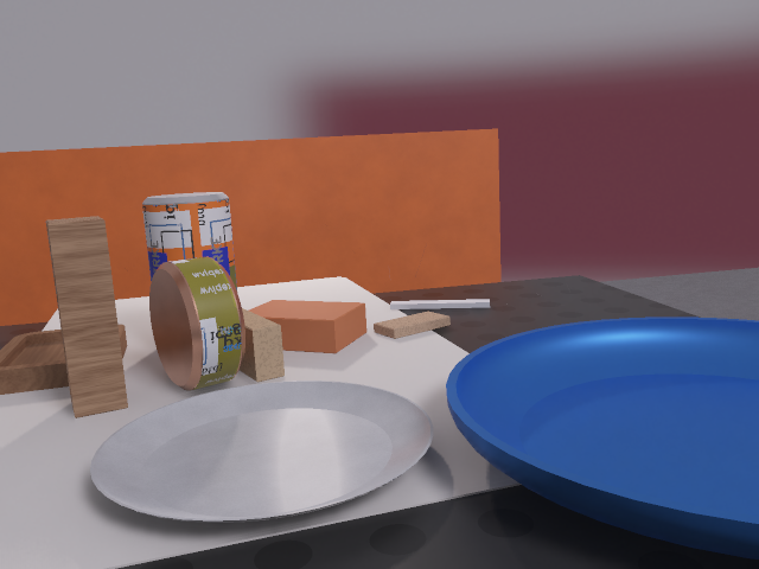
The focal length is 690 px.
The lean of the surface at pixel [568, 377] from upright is 68 degrees.
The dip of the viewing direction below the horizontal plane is 11 degrees.
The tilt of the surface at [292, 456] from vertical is 90 degrees.
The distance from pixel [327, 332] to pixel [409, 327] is 8 centimetres.
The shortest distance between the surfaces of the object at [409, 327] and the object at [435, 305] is 5 centimetres.
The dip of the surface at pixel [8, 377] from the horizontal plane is 90 degrees.
